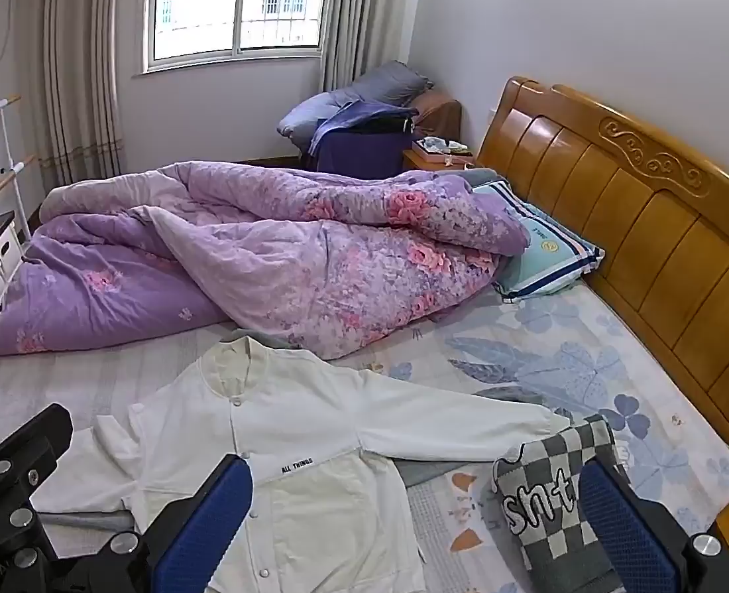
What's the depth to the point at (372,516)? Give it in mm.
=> approx. 638 millimeters
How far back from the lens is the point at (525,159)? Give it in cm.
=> approx. 156.3 centimeters
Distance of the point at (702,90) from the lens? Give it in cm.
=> approx. 80.6 centimeters
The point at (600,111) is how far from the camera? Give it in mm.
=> approx. 1177 millimeters
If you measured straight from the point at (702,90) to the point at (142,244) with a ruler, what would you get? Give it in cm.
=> approx. 175.4 centimeters
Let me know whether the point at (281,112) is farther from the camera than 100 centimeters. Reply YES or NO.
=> YES
